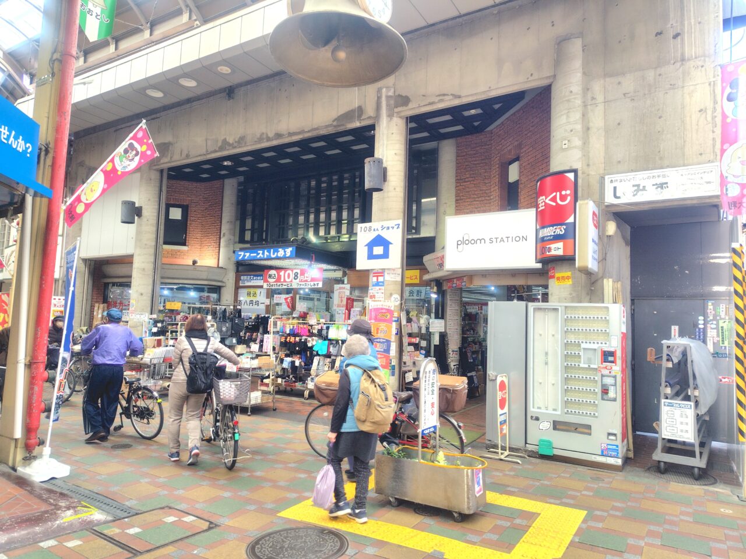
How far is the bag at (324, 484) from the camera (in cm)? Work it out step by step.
Endpoints: (329, 464), (321, 508)
True size ≈ 35.5 cm
Size in the image = √((329 - 321)² + (508 - 464)²) = 45 px
Focal length ≈ 500 px
Distance from the camera = focal length · true size / size in the image = 500 · 35.5 / 45 = 394.4 cm
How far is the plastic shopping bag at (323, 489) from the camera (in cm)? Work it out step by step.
Endpoints: (329, 464), (321, 508)
True size ≈ 35.6 cm
Size in the image = √((329 - 321)² + (508 - 464)²) = 45 px
Distance from the camera = focal length · true size / size in the image = 500 · 35.6 / 45 = 395.6 cm
